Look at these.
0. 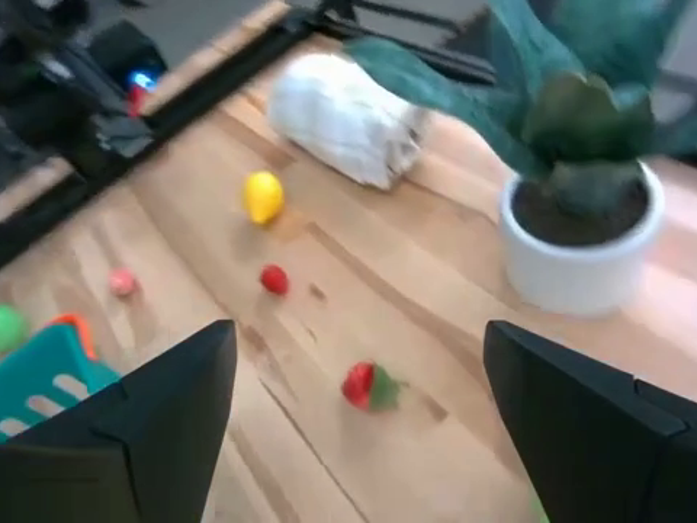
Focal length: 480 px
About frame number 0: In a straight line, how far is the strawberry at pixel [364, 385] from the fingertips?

23 cm

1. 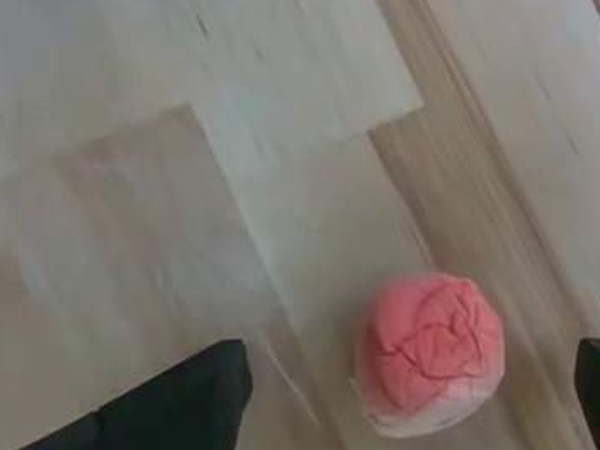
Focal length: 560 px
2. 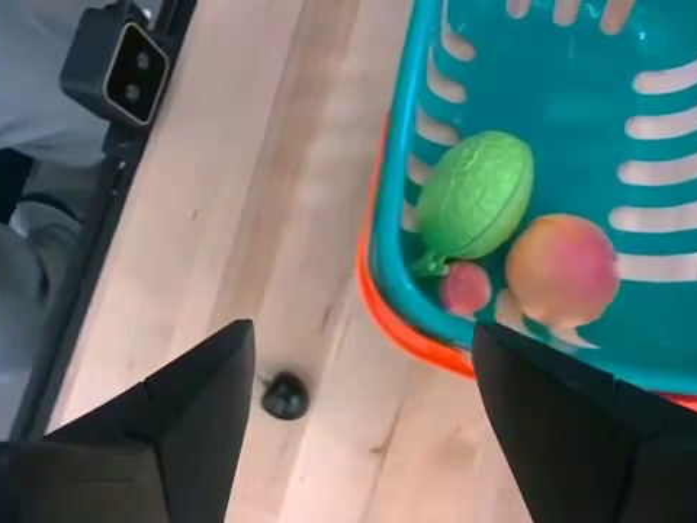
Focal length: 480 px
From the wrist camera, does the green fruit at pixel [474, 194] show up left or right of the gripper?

right

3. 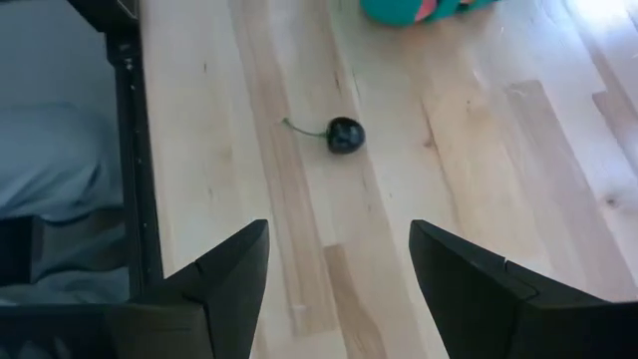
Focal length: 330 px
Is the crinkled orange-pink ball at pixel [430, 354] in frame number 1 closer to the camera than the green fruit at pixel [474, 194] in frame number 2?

yes

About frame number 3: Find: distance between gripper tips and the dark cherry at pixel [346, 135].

10 cm

